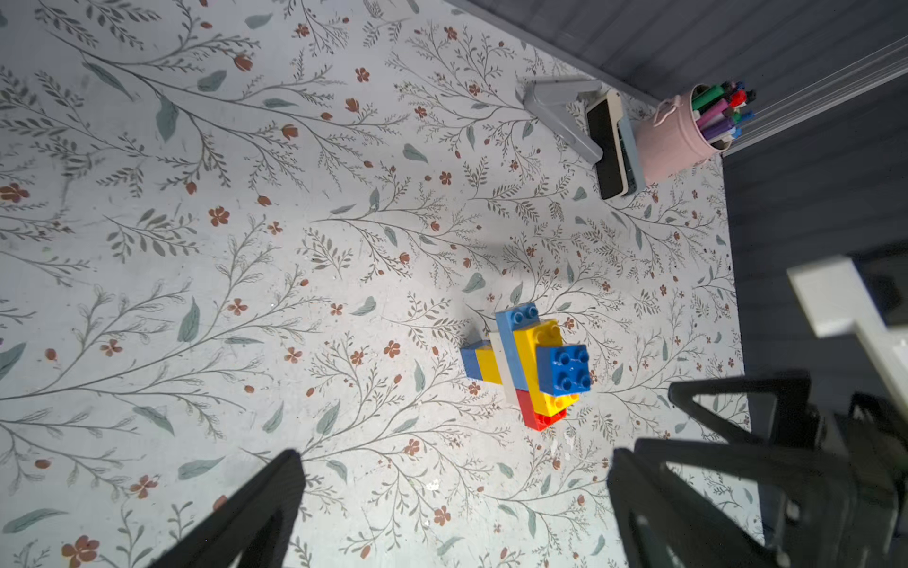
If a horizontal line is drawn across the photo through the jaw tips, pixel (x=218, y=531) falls below it.
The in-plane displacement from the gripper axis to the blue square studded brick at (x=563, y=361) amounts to 78 mm right and 59 mm down.
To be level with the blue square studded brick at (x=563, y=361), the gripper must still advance 114 mm.
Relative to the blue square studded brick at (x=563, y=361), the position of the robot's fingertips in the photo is lower.
